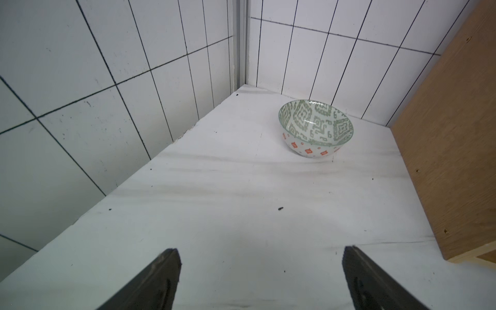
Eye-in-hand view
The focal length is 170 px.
Quick check: width of the patterned bowl, in meters?
Answer: I'd put it at 0.109 m.
Give me the range from the camera to the patterned bowl. I need it in meters.
Answer: 0.315 m from the camera.
